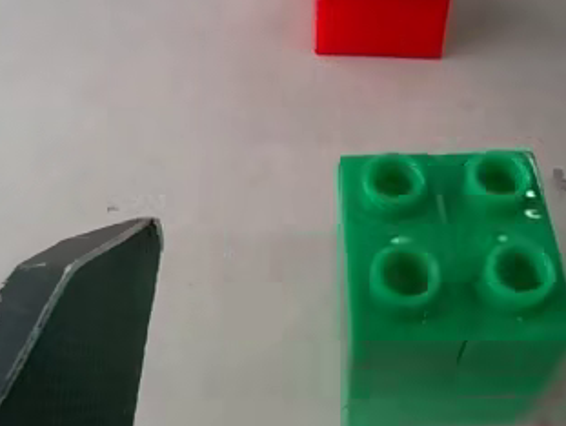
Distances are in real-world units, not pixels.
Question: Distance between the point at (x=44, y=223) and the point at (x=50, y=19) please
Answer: Around 0.063 m.

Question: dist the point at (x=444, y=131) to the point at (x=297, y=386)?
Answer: Around 0.068 m.

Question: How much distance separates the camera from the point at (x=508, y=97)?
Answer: Around 0.165 m.

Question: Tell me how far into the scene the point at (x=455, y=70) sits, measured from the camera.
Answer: Around 0.170 m.

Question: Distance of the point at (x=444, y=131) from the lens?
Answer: Around 0.160 m.

